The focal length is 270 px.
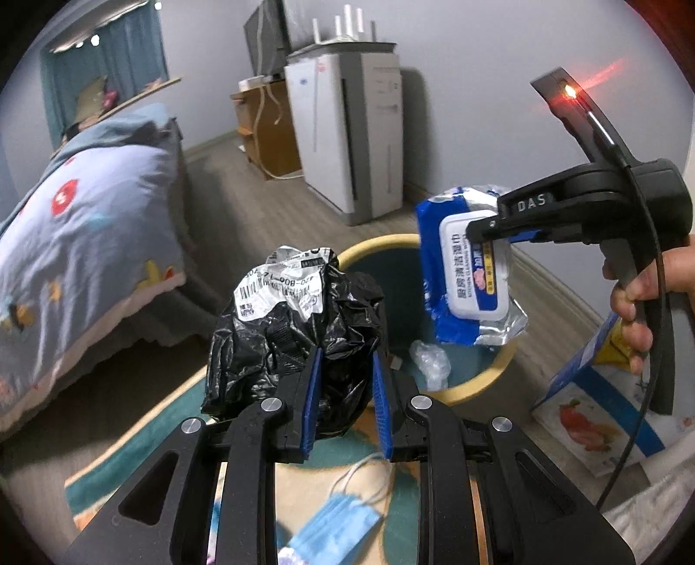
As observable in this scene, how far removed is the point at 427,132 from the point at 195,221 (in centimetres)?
103.4

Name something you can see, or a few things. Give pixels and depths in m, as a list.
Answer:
- crumpled black plastic bag (300,330): 0.123 m

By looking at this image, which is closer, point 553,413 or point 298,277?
point 298,277

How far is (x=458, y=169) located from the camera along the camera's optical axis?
70.0 cm

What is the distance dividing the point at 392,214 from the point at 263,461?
93.8cm

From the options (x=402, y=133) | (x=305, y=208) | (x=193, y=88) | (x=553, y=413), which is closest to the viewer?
(x=553, y=413)

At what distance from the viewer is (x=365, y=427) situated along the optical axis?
0.24 metres

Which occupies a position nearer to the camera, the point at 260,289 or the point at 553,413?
the point at 260,289

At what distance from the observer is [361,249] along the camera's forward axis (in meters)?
0.39

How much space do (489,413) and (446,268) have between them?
0.38 metres

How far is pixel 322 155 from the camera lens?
80.9 cm

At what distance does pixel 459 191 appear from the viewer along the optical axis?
0.22 m

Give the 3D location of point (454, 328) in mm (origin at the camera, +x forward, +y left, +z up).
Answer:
(240, -101, -40)

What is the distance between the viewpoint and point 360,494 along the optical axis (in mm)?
195

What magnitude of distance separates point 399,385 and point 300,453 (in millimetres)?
43

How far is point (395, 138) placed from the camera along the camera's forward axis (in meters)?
0.74

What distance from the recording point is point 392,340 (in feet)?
1.74

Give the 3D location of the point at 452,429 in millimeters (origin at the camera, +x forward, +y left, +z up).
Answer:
(63, -29, -39)
